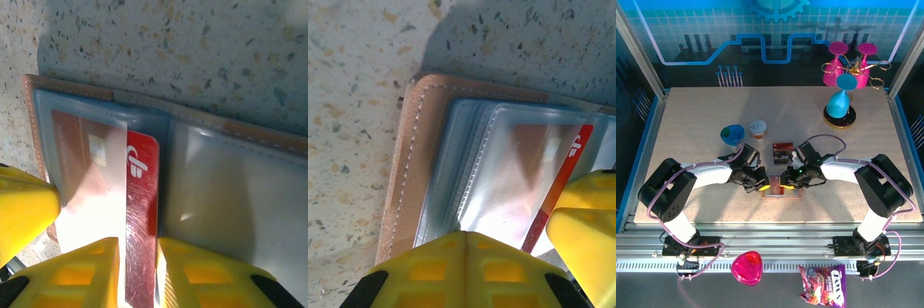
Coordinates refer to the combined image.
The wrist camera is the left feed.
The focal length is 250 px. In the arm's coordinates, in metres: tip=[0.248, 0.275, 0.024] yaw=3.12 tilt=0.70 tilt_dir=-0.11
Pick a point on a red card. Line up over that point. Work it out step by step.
Red card: at (143, 185)
Where the gripper would land: (141, 246)
Offset right in the picture ≈ 0.000 m
Offset up in the picture ≈ 0.026 m
Picture right, in the arm's axes = (cos(yaw), sin(yaw)) = (cos(3.12), sin(3.12)) = (-1.000, 0.022)
Picture up, in the arm's axes = (-sin(yaw), cos(yaw)) = (-0.022, -1.000)
Move = offset right · picture right + offset up · picture up = 0.000 · (-1.000, 0.022) + 0.026 · (-0.022, -1.000) = (-0.001, -0.026) m
Goal = tip + move = (0.248, 0.275) + (-0.001, -0.026) = (0.247, 0.249) m
Length of the move = √((-0.001)² + (-0.026)²) = 0.026 m
Already lined up (within 0.02 m)? 0.026 ≥ 0.02, so no
